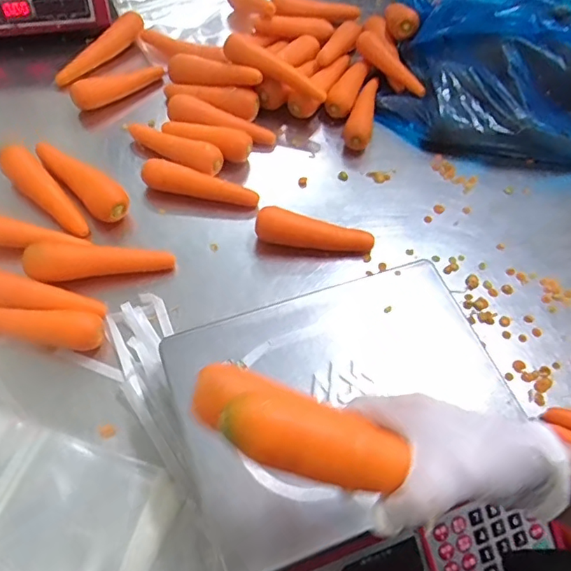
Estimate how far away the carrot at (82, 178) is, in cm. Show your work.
Endpoints: (40, 142), (119, 221)
Real span: about 14.9 cm
Span in pixels = sqrt((119 - 40)^2 + (221 - 142)^2) = 112 px
Focal length: about 530 px
Depth = focal length * real span / span in pixels = 530 * 14.9 / 112 = 70.5 cm
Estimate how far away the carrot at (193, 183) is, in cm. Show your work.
Endpoints: (142, 168), (256, 206)
Real span: about 16.2 cm
Span in pixels = sqrt((256 - 142)^2 + (206 - 168)^2) = 120 px
Depth = focal length * real span / span in pixels = 530 * 16.2 / 120 = 71.5 cm
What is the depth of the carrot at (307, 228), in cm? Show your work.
Endpoints: (255, 219), (370, 251)
Real span: about 15.2 cm
Span in pixels = sqrt((370 - 255)^2 + (251 - 219)^2) = 119 px
Depth = focal length * real span / span in pixels = 530 * 15.2 / 119 = 67.7 cm
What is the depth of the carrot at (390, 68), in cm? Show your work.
Endpoints: (360, 33), (421, 97)
Real span: about 14.0 cm
Span in pixels = sqrt((421 - 360)^2 + (97 - 33)^2) = 88 px
Depth = focal length * real span / span in pixels = 530 * 14.0 / 88 = 84.3 cm
